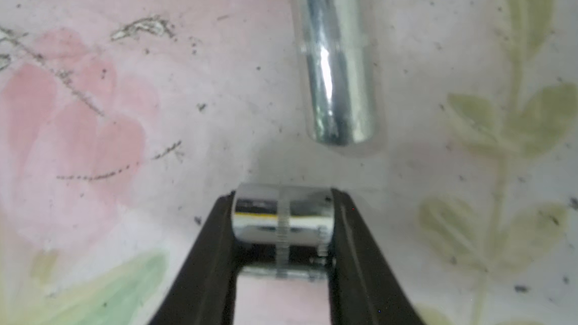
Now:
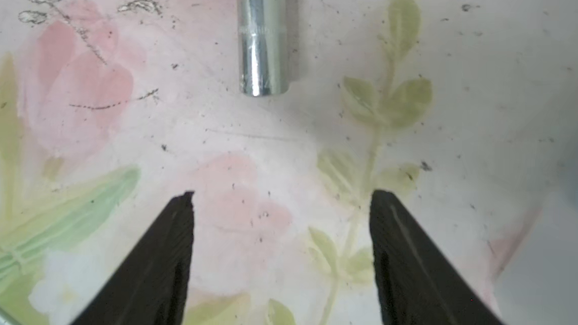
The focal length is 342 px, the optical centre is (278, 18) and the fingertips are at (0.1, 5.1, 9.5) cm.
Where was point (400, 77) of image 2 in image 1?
[530, 85]
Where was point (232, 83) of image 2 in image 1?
[287, 121]
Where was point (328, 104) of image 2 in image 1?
[429, 134]
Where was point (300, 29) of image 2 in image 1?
[379, 34]
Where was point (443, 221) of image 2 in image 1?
out of view
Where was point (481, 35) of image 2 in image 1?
out of view
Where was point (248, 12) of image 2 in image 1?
[310, 21]
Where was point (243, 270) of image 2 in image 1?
out of view
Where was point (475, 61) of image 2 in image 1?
out of view
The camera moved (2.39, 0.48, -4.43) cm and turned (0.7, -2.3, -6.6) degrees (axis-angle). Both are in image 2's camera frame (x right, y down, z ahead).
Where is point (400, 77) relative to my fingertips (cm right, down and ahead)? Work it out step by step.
Match in image 1: (530, 85)
Lens distortion: small
Corrected for the turn = (530, 85) rotated by (-0.7, 2.3, 6.6) degrees = (543, 122)
Shift in x = 543 - 400 = 143 px
Pixels from centre = 543 - 278 = 265 px
Depth = (focal length · move right - pixels from centre · move ahead) / shift = (342 · 2.39 - 265 · (-4.43)) / 143 = (817.38 - (-1173.95)) / 143 = 1991.33 / 143 = 13.9 cm
Right of the camera = (x - centre x) · depth / focal length = (400 - 278) · 13.9 / 342 = 5.0 cm
Down from the camera = (y - centre y) · depth / focal length = (77 - 18) · 13.9 / 342 = 2.4 cm
From the fingertips = (right, down, depth) - fingertips = (5.0, 2.4, 13.9) - (0.1, 5.1, 9.5) = (4.9, -2.7, 4.4) cm
Is that point where the fingertips would close? no
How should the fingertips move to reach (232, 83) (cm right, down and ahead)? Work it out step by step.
Match in image 1: (287, 121)
Lens distortion: small
Corrected for the turn = (287, 121) rotated by (-0.7, 2.3, 6.6) degrees = (289, 127)
Shift in x = 289 - 232 = 57 px
Pixels from centre = 289 - 278 = 11 px
Depth = (focal length · move right - pixels from centre · move ahead) / shift = (342 · 2.39 - 11 · (-4.43)) / 57 = (817.38 - (-48.73)) / 57 = 866.11 / 57 = 15.2 cm
Right of the camera ≈ -2.1 cm
Down from the camera ≈ 2.7 cm
From the fingertips = (right, down, depth) - fingertips = (-2.1, 2.7, 15.2) - (0.1, 5.1, 9.5) = (-2.2, -2.4, 5.7) cm
Is that point where the fingertips would close? no
